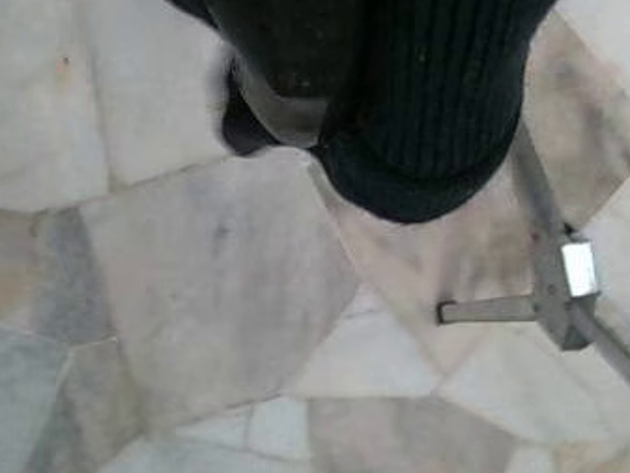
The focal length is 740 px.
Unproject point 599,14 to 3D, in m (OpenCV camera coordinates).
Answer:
(0.282, -0.220, 0.736)

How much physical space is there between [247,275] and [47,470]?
359 mm

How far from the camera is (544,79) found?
761 mm

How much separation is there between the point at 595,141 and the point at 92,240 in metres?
0.544

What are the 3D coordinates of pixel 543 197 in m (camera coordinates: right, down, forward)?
(0.158, -0.028, 0.519)

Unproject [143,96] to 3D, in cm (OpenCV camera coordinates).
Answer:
(-16.6, -13.6, 71.8)

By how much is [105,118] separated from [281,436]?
1.479 ft

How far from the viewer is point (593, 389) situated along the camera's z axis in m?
0.965

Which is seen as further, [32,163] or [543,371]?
[543,371]

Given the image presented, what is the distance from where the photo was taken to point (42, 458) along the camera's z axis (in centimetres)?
90.5

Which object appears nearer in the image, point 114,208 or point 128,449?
point 114,208

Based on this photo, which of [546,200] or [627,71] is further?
[627,71]

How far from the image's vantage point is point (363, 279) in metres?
0.847

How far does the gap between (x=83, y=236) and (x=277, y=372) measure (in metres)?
0.279

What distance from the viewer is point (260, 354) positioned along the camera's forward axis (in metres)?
0.876

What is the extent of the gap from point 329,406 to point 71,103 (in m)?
0.470

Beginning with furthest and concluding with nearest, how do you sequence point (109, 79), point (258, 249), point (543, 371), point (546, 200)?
point (543, 371) > point (258, 249) > point (109, 79) > point (546, 200)

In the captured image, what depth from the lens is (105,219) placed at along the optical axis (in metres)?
0.774

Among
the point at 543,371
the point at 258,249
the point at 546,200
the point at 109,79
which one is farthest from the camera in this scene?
the point at 543,371

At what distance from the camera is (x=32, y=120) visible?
71.5cm

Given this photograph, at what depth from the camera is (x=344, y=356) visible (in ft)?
2.929

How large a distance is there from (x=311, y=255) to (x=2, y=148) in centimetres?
33.6

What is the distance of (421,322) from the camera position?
88.5 centimetres
